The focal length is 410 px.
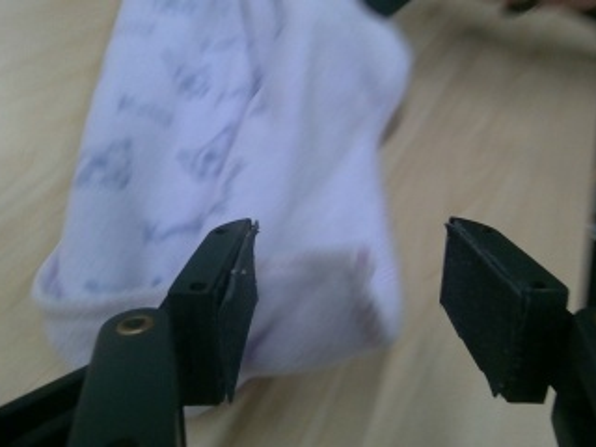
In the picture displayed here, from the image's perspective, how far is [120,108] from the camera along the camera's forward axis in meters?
0.178

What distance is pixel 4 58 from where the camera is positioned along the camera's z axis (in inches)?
8.01

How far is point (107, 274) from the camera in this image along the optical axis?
129 mm

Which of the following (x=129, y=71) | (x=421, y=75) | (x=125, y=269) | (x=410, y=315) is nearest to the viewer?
(x=125, y=269)

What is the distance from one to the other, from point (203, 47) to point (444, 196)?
0.487ft

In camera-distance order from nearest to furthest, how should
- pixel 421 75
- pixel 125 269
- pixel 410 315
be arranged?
1. pixel 125 269
2. pixel 410 315
3. pixel 421 75

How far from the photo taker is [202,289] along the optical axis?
7.3cm

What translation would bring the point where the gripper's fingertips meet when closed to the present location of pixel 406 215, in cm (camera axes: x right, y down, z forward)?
(4.1, -1.2, 8.6)

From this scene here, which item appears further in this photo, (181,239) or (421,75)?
(421,75)

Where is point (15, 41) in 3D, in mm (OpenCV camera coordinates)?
(-145, -94, 212)

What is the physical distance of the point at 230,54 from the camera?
21.1cm

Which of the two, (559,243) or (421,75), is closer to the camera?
(559,243)

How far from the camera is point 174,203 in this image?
0.165 meters

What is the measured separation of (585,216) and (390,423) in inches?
6.69

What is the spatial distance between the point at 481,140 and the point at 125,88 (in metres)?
0.200

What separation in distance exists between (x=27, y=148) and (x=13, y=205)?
0.101ft

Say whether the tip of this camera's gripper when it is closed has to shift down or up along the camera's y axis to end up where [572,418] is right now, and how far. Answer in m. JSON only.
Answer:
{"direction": "down", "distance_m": 0.024}

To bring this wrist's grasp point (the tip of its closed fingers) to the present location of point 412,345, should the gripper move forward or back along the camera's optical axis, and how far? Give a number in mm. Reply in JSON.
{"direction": "forward", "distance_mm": 47}

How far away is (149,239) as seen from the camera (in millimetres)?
151

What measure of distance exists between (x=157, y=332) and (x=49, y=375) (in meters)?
0.081

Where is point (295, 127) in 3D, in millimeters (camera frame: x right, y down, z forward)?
(-1, -44, 187)

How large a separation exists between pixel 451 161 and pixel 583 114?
139 mm

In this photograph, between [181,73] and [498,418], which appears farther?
[181,73]

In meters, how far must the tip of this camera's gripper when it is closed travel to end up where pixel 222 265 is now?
0.044

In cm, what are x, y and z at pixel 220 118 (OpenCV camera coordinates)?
(-3.6, -5.0, 19.2)

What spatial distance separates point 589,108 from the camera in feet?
0.954

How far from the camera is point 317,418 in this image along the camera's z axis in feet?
0.453
